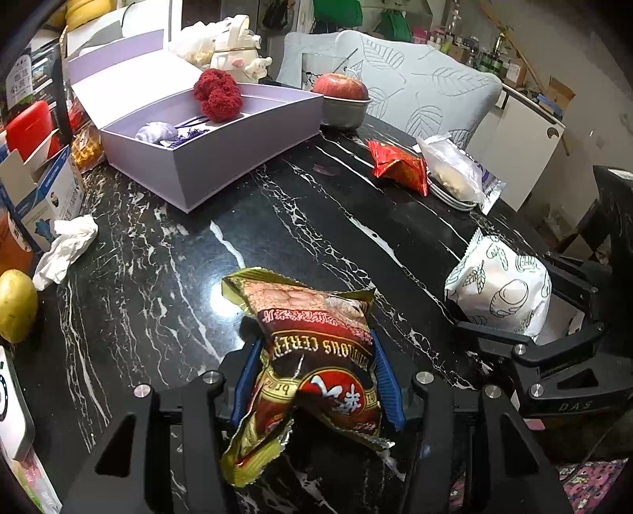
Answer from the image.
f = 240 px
Now determine: the black marble table at (166, 277) or the open lilac box at (221, 146), which is farther from the camera?
open lilac box
At what distance from the camera does the spot at (457, 239) appear? Use cm.
19.8
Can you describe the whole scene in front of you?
You are looking over a dark, glossy table with white veins, with a shiny brown, red and yellow snack packet close to your gripper. Further back are an open lilac box, a bowl with a reddish fruit in it and several other packets. Behind the table is a chair with a pale, leaf-patterned cover, and the room beyond looks cluttered.
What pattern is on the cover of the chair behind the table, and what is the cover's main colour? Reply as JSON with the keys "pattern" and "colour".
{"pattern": "leaves", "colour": "white"}
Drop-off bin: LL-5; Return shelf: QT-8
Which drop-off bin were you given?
The drop-off bin is LL-5.
Less than 12 centimeters from the camera: is that where the spot at (234, 199) is?
nope
Give me the depth of the spot at (140, 378). Use cm.
9.9
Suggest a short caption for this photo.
Gripper reaching over a cluttered table
